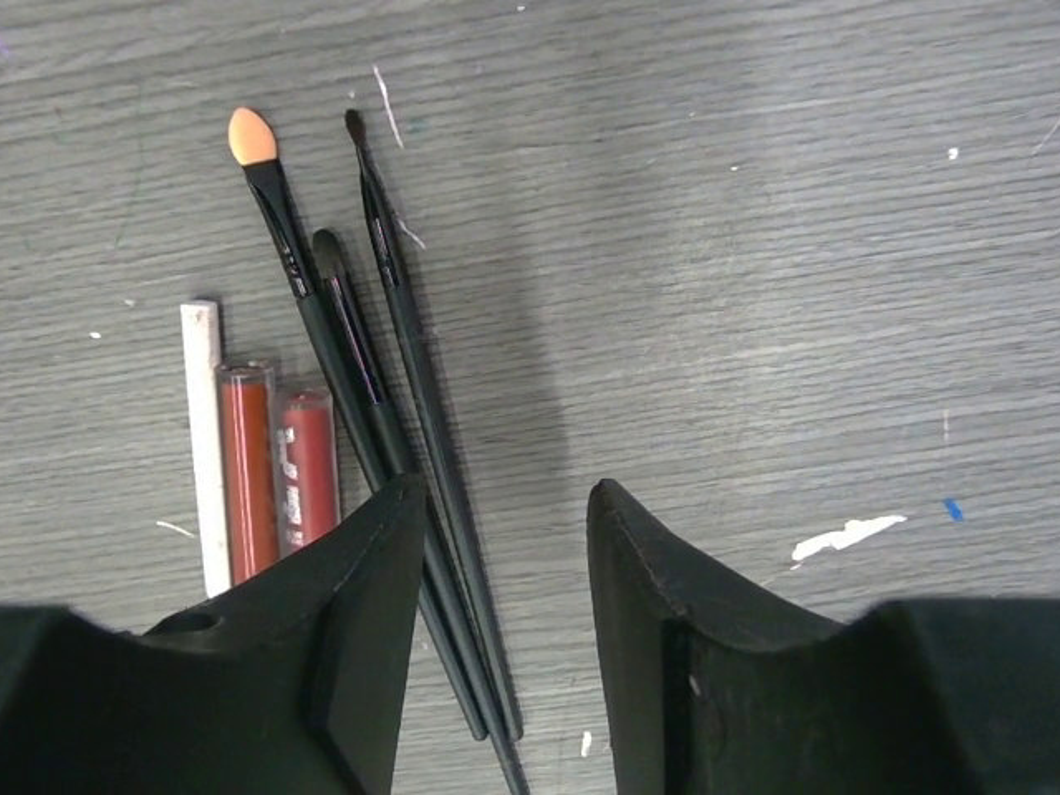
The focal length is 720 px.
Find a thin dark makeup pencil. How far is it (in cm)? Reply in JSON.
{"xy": [404, 313], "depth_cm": 16.1}
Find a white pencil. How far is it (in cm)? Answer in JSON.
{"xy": [201, 310], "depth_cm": 15.9}
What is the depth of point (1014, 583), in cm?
18.5
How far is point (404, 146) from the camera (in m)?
0.153
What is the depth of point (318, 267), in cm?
15.9
